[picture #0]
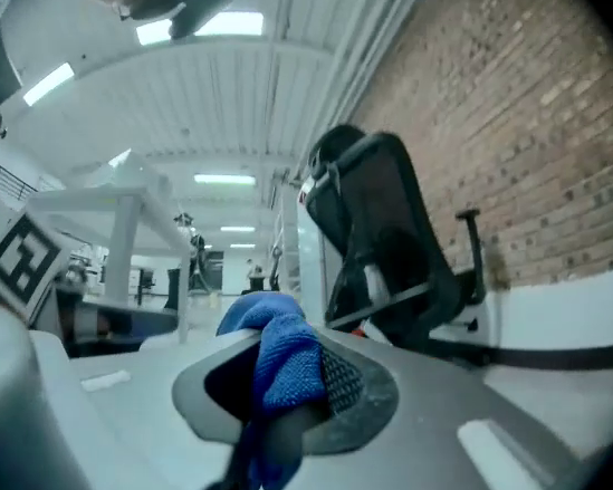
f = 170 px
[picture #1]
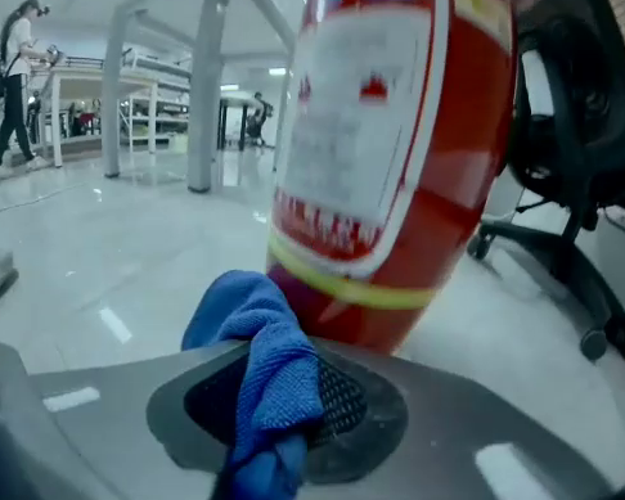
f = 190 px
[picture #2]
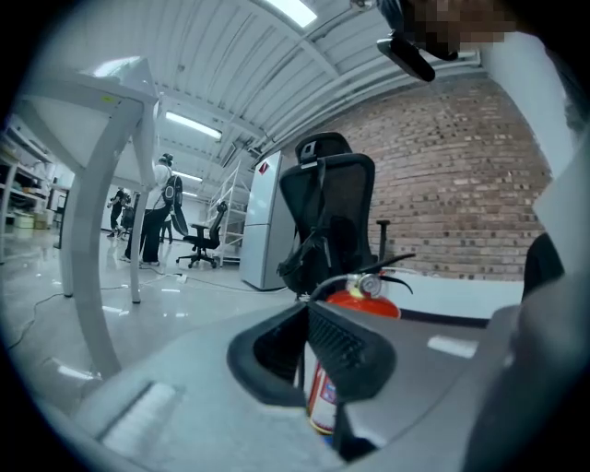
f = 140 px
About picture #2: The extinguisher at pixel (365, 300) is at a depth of 0.18 m.
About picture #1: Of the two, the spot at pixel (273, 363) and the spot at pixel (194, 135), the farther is the spot at pixel (194, 135).
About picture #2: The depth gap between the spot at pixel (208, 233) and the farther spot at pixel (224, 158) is 1.22 m.
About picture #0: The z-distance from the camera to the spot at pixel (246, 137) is 2.46 m.
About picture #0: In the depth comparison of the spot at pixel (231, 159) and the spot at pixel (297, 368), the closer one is the spot at pixel (297, 368).
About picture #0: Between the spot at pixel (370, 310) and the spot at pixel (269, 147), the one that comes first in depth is the spot at pixel (370, 310).
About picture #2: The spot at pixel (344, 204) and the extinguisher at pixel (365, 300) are 0.50 m apart.
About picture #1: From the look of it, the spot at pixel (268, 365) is 0.07 m from the camera.
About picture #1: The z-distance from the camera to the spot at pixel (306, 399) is 0.07 m.
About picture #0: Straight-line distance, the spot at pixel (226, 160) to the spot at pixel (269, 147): 0.83 m.
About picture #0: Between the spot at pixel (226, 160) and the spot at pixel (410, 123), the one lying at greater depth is the spot at pixel (226, 160).
